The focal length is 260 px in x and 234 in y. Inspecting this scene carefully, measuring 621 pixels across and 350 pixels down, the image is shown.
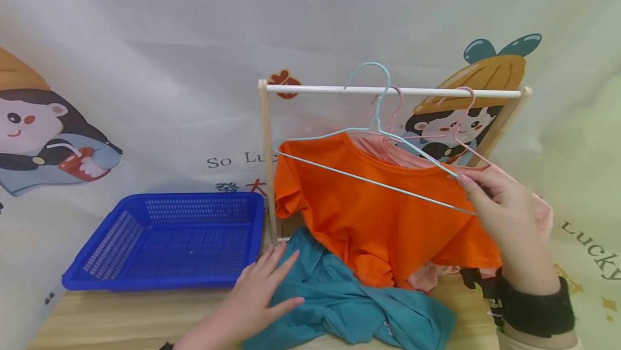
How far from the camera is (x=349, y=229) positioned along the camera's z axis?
24.18 inches

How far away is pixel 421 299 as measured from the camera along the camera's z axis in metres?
0.537

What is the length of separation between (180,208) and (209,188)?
0.379 ft

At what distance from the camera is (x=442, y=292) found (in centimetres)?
58.5

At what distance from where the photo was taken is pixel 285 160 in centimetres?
58.1

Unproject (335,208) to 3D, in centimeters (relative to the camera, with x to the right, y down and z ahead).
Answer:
(5.7, 8.7, 60.7)

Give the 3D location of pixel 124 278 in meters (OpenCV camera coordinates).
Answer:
(-0.406, 0.250, 0.590)

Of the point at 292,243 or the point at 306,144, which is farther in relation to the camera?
the point at 292,243

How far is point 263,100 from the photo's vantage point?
413mm

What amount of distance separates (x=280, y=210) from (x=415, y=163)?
0.319 m

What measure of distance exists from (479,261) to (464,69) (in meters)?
0.381

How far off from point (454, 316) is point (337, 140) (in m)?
0.451

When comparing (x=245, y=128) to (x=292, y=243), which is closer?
(x=245, y=128)

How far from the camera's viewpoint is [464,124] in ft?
1.760

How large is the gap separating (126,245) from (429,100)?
757mm

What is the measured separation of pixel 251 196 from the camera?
70.0cm

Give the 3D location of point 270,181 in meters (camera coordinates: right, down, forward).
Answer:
(-0.081, 0.015, 0.531)

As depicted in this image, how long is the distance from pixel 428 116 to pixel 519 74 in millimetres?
165

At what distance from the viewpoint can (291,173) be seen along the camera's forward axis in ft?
1.910

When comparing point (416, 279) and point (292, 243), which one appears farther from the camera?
point (292, 243)

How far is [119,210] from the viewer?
2.120ft
